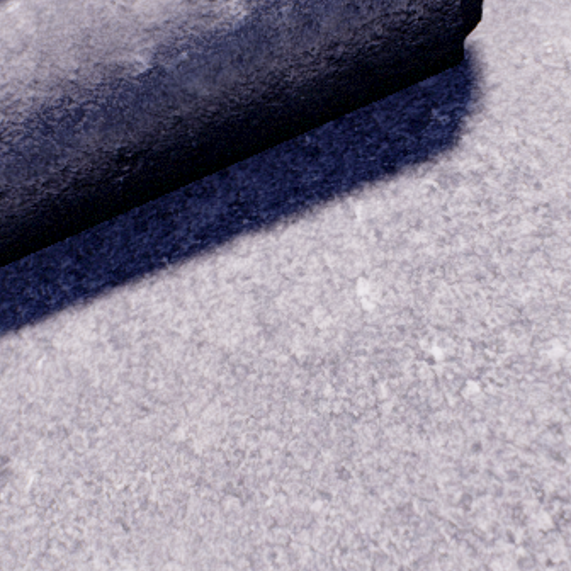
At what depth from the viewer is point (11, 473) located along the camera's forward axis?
2.21 meters

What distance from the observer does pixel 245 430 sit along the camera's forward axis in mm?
1857

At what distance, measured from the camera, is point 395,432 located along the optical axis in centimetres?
164

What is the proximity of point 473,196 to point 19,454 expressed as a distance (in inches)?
79.1

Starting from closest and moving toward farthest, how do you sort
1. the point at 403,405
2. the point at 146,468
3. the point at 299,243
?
the point at 403,405
the point at 146,468
the point at 299,243

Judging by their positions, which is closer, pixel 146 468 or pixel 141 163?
pixel 146 468

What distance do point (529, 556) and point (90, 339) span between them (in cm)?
183

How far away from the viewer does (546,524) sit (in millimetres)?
1361

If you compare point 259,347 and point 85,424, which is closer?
point 259,347

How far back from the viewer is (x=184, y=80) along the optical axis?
1.95 meters

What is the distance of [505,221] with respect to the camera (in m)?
1.82

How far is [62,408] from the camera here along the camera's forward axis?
2.26 meters

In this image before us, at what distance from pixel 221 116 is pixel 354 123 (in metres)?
0.62

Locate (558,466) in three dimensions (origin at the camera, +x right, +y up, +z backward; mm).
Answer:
(728, -481, -1408)

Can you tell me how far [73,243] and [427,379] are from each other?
74.9 inches

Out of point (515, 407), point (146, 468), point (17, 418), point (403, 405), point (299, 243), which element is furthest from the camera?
point (17, 418)

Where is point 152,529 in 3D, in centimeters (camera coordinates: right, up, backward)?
(-43, -80, -183)

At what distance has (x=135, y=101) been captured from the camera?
200 cm

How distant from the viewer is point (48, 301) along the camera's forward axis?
8.60 ft

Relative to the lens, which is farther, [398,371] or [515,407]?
[398,371]

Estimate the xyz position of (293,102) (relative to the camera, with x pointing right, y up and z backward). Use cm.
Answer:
(4, 70, -208)

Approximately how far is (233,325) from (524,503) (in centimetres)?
115

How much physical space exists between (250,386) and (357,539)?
2.05ft
